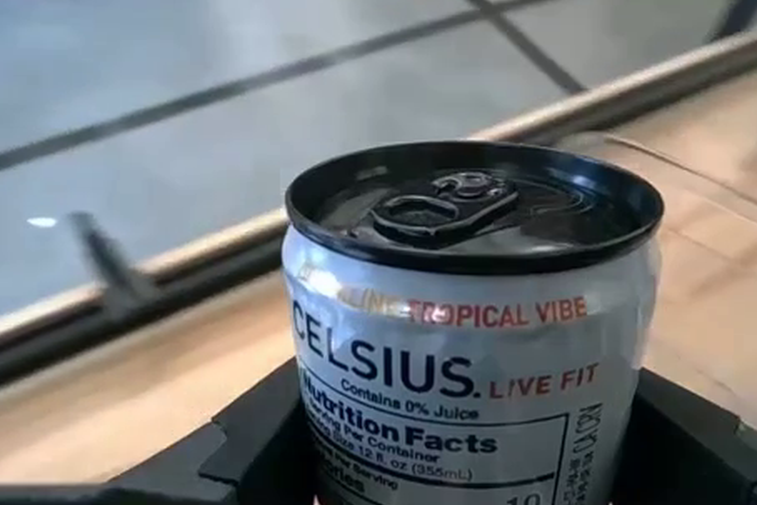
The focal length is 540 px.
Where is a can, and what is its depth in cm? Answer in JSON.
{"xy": [426, 342], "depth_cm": 6.2}
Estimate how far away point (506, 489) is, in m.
0.070
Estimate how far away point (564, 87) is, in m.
1.789
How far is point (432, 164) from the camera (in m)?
0.093
